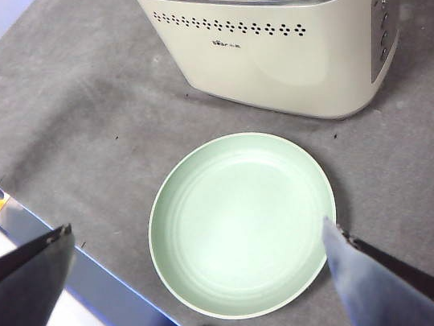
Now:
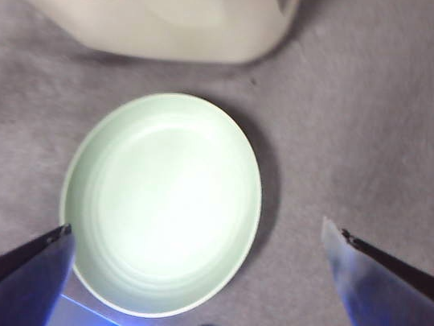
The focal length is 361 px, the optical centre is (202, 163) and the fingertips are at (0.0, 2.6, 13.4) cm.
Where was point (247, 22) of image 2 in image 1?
[343, 85]
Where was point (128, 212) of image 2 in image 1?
[206, 227]
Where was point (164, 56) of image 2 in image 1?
[260, 104]
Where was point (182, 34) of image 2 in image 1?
[285, 86]
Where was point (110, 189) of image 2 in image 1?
[193, 205]
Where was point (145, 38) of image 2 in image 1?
[251, 85]
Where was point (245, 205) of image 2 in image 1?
[316, 238]
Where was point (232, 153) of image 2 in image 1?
[310, 191]
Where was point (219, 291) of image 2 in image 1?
[280, 311]
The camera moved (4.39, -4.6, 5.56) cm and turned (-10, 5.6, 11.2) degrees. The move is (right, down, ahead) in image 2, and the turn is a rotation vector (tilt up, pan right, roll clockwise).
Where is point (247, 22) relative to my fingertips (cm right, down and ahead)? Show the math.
In image 1: (343, 85)
Lens distortion: small
Without the rotation = (343, 85) rotated by (10, -5.6, -11.2) degrees = (287, -4)
Shift in x = 287 - 247 = 40 px
Pixels from centre = 287 - 202 = 85 px
Depth = (focal length × move right - pixels from centre × move ahead) / shift = (361 × 4.39 - 85 × 5.56) / 40 = (1584.79 - 472.6) / 40 = 1112.19 / 40 = 27.8 cm
Right of the camera = (x - centre x) × depth / focal length = (247 - 202) × 27.8 / 361 = 3.5 cm
Down from the camera = (y - centre y) × depth / focal length = (22 - 163) × 27.8 / 361 = -10.9 cm
From the fingertips = (right, down, depth) - fingertips = (3.5, -10.9, 27.8) - (0.0, 2.6, 13.4) = (3.5, -13.5, 14.4) cm
Between the fingers? no
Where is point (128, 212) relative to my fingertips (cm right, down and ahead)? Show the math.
In image 1: (206, 227)
Lens distortion: small
Without the rotation = (206, 227) rotated by (10, -5.6, -11.2) degrees = (177, 165)
Shift in x = 177 - 128 = 49 px
Pixels from centre = 177 - 202 = -25 px
Depth = (focal length × move right - pixels from centre × move ahead) / shift = (361 × 4.39 - (-25) × 5.56) / 49 = (1584.79 - (-139)) / 49 = 1723.79 / 49 = 35.2 cm
Right of the camera = (x - centre x) × depth / focal length = (128 - 202) × 35.2 / 361 = -7.2 cm
Down from the camera = (y - centre y) × depth / focal length = (212 - 163) × 35.2 / 361 = 4.8 cm
From the fingertips = (right, down, depth) - fingertips = (-7.2, 4.8, 35.2) - (0.0, 2.6, 13.4) = (-7.2, 2.2, 21.8) cm
Between the fingers? no
